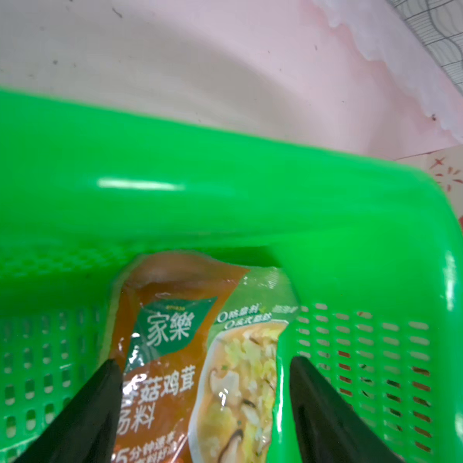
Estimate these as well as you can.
Find the depth of the packet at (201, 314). I need it in cm. Roughly is fine. Format: JSON
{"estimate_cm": 12}
